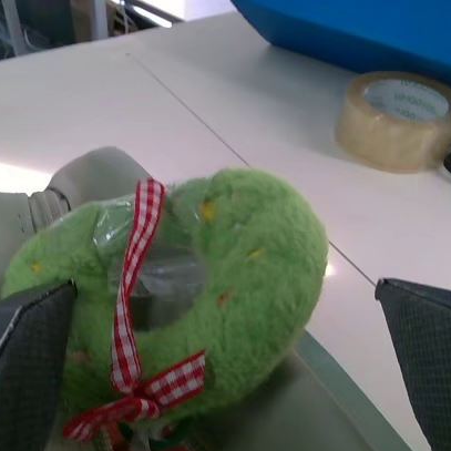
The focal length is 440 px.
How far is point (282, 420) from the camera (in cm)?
10.4
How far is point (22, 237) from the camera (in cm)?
14.1
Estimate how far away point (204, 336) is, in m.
0.10
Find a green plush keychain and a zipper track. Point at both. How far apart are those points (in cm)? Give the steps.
Green plush keychain: at (198, 276), depth: about 10.4 cm
Zipper track: at (198, 449), depth: about 11.4 cm
Offset in the image plane: about 4.6 cm
Depth offset = 11.4 - 10.4 = 1.0 cm
Distance = sqrt(offset in the image plane^2 + depth offset^2) = sqrt(4.6^2 + 1.0^2) = 4.7 cm
